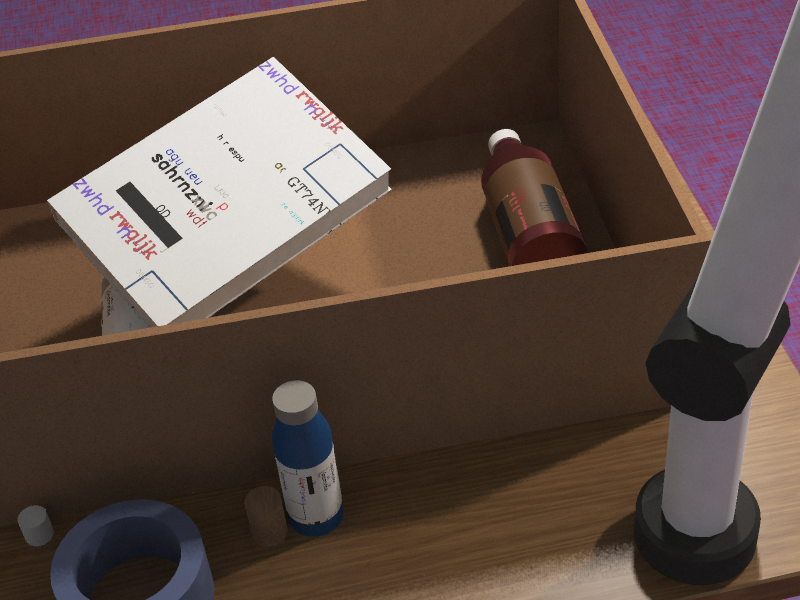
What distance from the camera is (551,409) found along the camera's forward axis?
1057 mm

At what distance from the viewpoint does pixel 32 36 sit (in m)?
2.929

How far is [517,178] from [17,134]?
1.533 ft

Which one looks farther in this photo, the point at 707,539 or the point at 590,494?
the point at 590,494

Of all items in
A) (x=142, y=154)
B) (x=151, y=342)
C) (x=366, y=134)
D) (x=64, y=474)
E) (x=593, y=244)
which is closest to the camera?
(x=151, y=342)

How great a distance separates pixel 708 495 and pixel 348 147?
42.8 cm

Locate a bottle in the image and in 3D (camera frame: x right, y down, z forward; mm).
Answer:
(306,461), at (-65, 113, 952)

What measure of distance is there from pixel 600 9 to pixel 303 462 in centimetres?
208.0

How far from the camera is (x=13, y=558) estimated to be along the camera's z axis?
1016mm

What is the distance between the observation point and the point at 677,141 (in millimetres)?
2497

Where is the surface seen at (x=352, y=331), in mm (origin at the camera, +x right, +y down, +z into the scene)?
(-34, 22, 964)

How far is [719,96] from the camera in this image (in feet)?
8.495

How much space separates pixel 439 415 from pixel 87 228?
32.5 centimetres

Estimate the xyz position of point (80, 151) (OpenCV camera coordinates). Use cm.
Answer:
(-30.3, -14.1, 129.1)

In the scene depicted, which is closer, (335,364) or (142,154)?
(335,364)

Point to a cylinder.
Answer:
(266,516)

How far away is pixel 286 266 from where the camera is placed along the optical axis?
122.9 centimetres

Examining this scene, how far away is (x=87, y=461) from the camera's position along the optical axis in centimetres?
100.7

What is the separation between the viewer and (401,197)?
1.289 m
